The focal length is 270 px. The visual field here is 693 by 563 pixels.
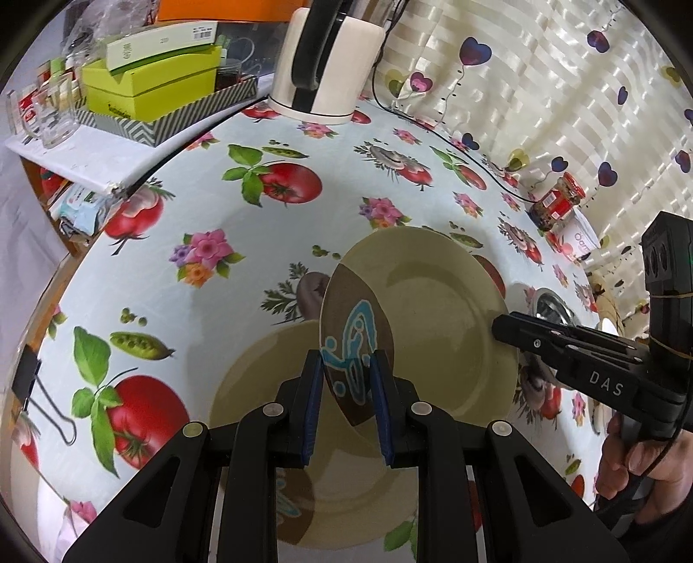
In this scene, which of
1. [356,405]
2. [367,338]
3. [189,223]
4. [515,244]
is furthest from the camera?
[515,244]

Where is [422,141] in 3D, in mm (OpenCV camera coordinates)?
(145, -279, 426)

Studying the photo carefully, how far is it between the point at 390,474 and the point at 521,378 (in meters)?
0.183

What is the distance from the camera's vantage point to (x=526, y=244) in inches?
14.67

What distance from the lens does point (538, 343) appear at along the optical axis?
5.15 inches

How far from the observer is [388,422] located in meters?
0.075

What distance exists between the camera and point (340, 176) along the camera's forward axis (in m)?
0.285

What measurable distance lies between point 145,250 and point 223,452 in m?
0.187

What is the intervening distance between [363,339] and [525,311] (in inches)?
10.51

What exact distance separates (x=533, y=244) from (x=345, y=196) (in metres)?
0.360

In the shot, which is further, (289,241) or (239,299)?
(289,241)

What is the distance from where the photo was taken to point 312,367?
0.339ft

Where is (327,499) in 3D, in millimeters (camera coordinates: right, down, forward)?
(-11, 131, 130)

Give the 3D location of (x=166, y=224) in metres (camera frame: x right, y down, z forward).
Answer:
(-0.155, -0.057, 0.190)

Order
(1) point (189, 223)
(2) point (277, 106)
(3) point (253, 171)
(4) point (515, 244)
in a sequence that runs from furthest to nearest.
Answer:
1. (4) point (515, 244)
2. (2) point (277, 106)
3. (3) point (253, 171)
4. (1) point (189, 223)

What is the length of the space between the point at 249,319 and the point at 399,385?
12.2 cm

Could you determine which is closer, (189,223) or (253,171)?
(189,223)

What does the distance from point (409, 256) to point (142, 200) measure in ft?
0.797

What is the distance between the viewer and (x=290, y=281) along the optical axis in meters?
0.203

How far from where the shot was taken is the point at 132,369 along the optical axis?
0.133m

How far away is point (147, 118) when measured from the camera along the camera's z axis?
0.708ft

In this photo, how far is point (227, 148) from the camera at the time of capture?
0.838 feet

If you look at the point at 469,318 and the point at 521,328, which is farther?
the point at 469,318
